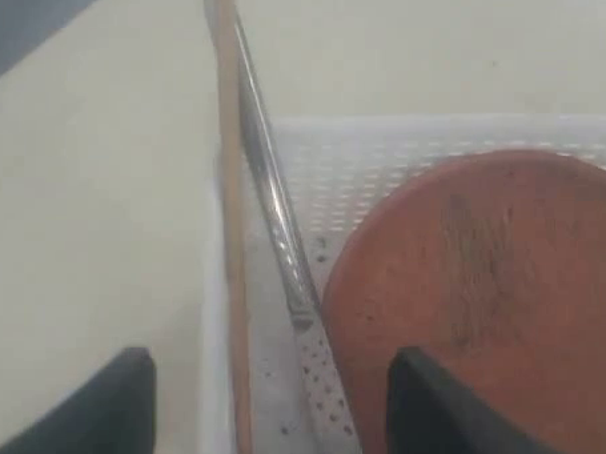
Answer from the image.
The camera is separated from the knife located at column 287, row 264 by 231 millimeters.
The distance from the camera to the spot at pixel column 601, row 445 comes out to 245 millimeters.
The real-world distance between the knife located at column 287, row 264 and the spot at pixel column 241, row 68 is approximately 69 millimeters.
The estimated depth of the spot at pixel column 224, row 209 from the camera is 215 millimeters.
Comparing the spot at pixel column 428, row 428 with the spot at pixel column 241, row 68, the nearer to the camera is the spot at pixel column 428, row 428.
The picture puts the spot at pixel column 589, row 325 at a depth of 254 millimeters.
From where the picture was taken, the spot at pixel column 454, row 310 is about 255 millimeters away.
